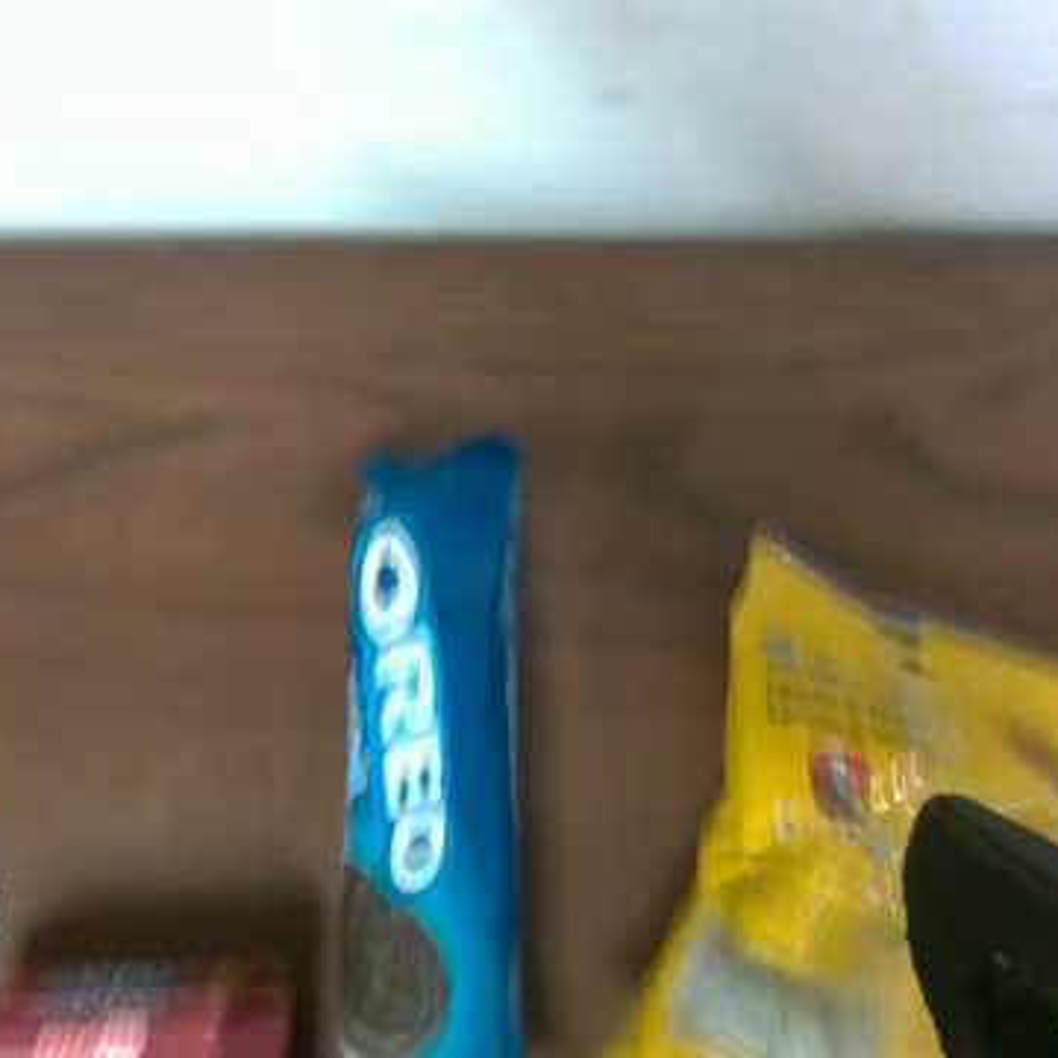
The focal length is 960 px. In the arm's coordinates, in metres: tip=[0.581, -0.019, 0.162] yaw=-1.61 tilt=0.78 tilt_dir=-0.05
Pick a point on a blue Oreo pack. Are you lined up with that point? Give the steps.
Blue Oreo pack: pixel (433, 897)
Where the gripper would land if it went straight down: (425, 877)
Gap right in the image ≈ 0.001 m
Gap up in the image ≈ -0.004 m
Image right, in the arm's axes = (cos(yaw), sin(yaw)) = (cos(-1.61), sin(-1.61)) = (-0.039, -0.999)
Image up, in the arm's axes = (-sin(yaw), cos(yaw)) = (0.999, -0.039)
Move = gap right * image right + gap up * image up = 0.001 * (-0.039, -0.999) + (-0.004) * (0.999, -0.039) = (-0.004, -0.001) m
Target = tip + move = (0.581, -0.019) + (-0.004, -0.001) = (0.577, -0.020) m
Distance to move = sqrt((-0.004)^2 + (-0.001)^2) = 0.004 m
Lined up (within 0.02 m)? 0.004 < 0.02, so yes
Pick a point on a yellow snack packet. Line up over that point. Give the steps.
Yellow snack packet: pixel (897, 709)
Where the gripper would land if it went straight down: (425, 877)
Gap right in the image ≈ 0.119 m
Gap up in the image ≈ 0.041 m
Image right, in the arm's axes = (cos(yaw), sin(yaw)) = (cos(-1.61), sin(-1.61)) = (-0.039, -0.999)
Image up, in the arm's axes = (-sin(yaw), cos(yaw)) = (0.999, -0.039)
Move = gap right * image right + gap up * image up = 0.119 * (-0.039, -0.999) + 0.041 * (0.999, -0.039) = (0.036, -0.120) m
Target = tip + move = (0.581, -0.019) + (0.036, -0.120) = (0.617, -0.139) m
Distance to move = sqrt(0.036^2 + (-0.120)^2) = 0.125 m
Lined up before moving (within 0.02 m)? 0.125 >= 0.02, so no
